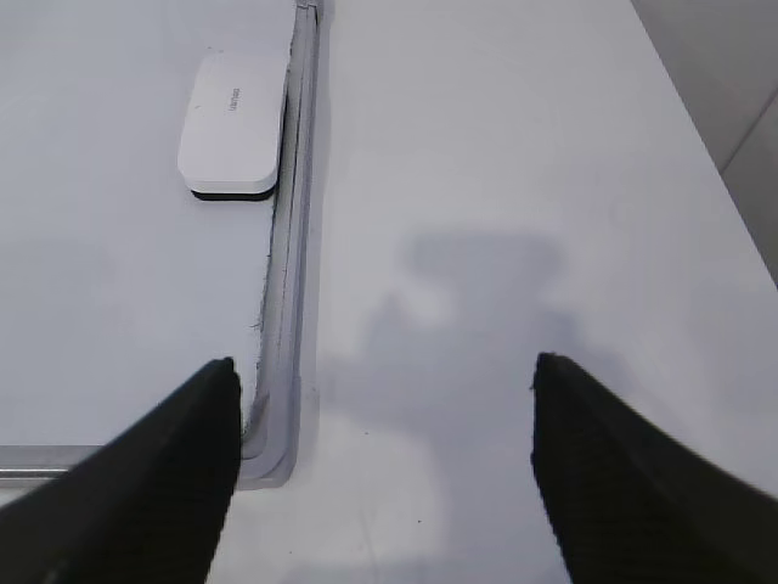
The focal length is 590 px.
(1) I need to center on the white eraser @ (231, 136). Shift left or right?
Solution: left
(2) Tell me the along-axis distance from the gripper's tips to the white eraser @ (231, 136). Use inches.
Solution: 11.4
